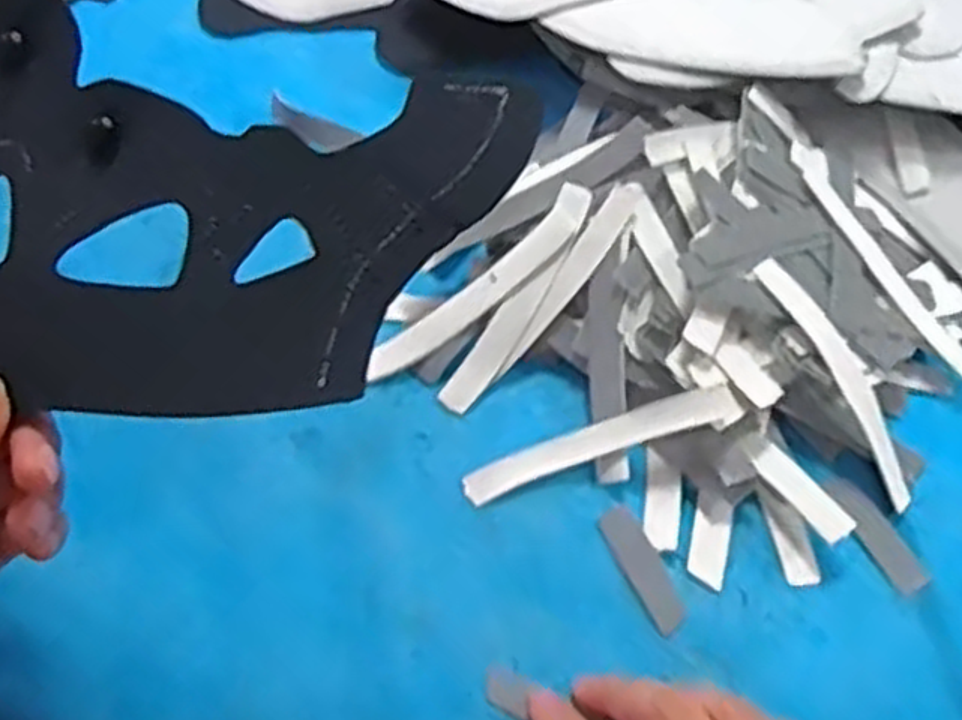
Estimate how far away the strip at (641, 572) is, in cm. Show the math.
Endpoints: (608, 509), (677, 629)
True size ≈ 5.0 cm
Size in the image = sqrt((677 - 608)^2 + (629 - 509)^2) = 138 px
Focal length ≈ 1020 px
Distance from the camera = focal length * true size / size in the image = 1020 * 5.0 / 138 = 37.0 cm
